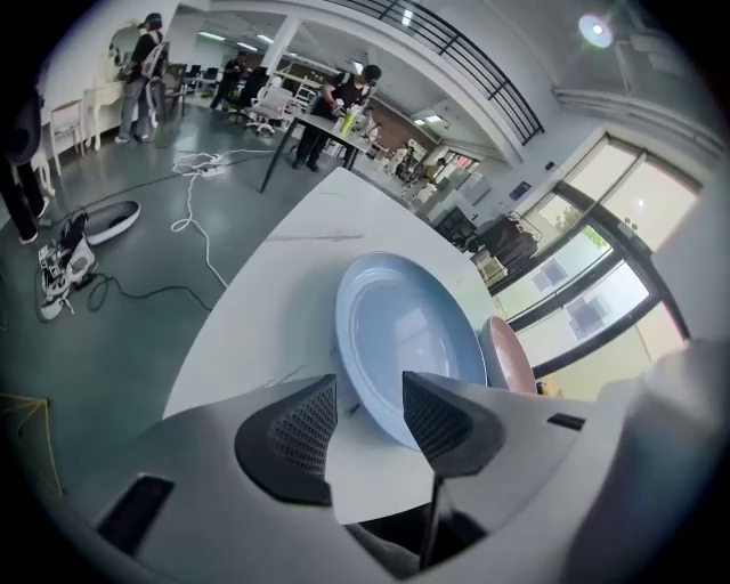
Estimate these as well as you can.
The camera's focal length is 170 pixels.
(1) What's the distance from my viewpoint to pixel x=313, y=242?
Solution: 227 mm.
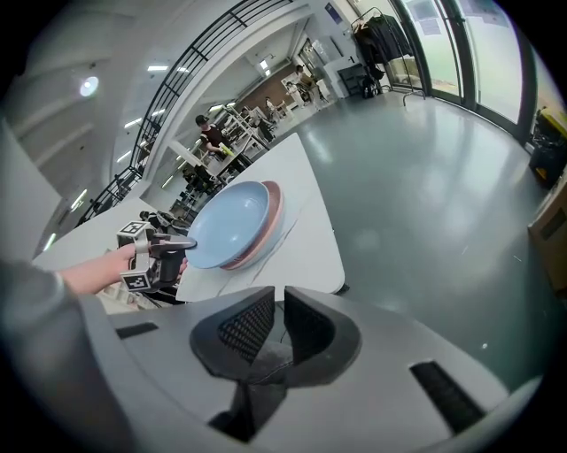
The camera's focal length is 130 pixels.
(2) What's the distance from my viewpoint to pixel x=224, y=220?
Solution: 364 mm.
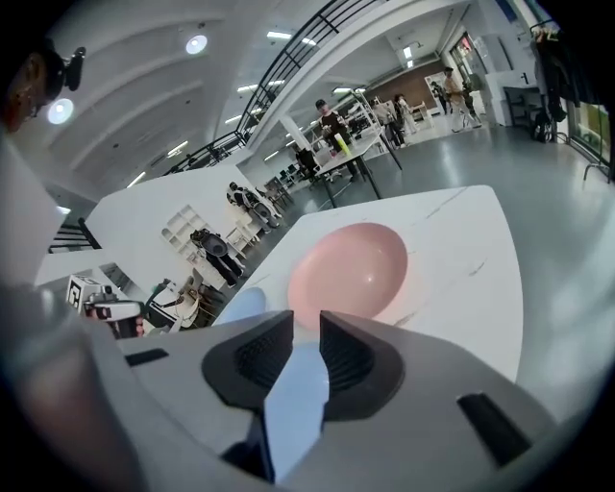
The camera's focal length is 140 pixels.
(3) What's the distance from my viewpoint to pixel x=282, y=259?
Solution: 515 mm.
